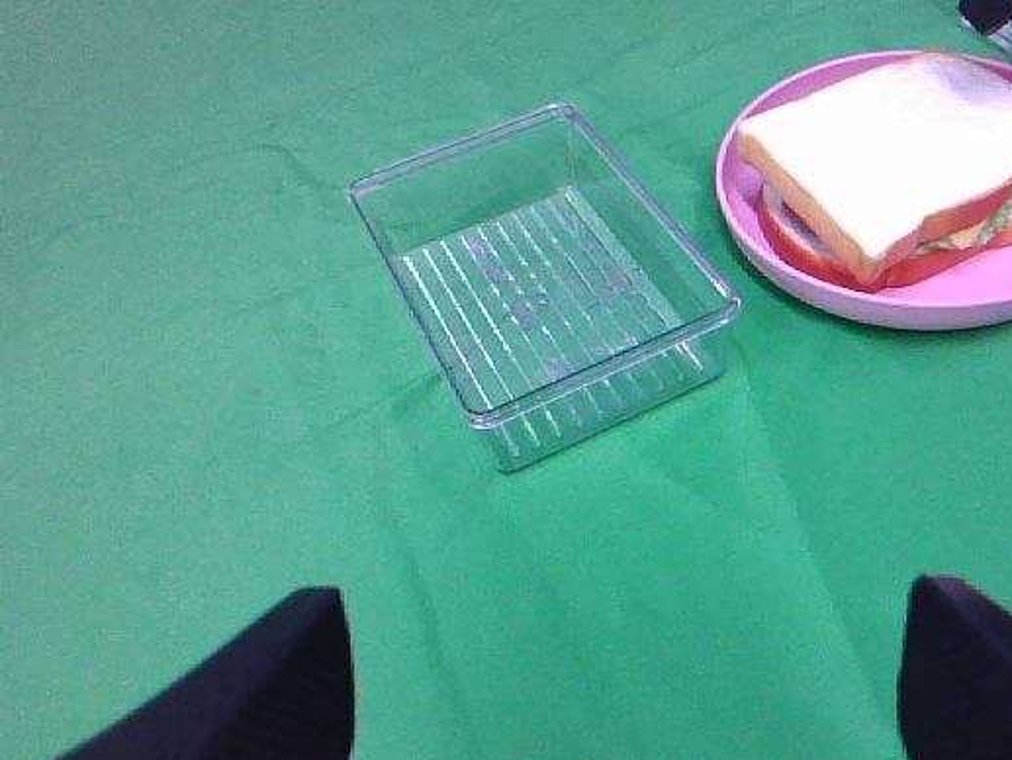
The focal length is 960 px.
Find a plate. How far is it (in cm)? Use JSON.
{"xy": [1007, 283], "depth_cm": 48.3}
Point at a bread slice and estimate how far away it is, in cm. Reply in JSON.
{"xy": [903, 153], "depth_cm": 48.5}
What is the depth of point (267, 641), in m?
0.10
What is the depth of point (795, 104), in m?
0.51
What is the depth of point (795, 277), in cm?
47.0
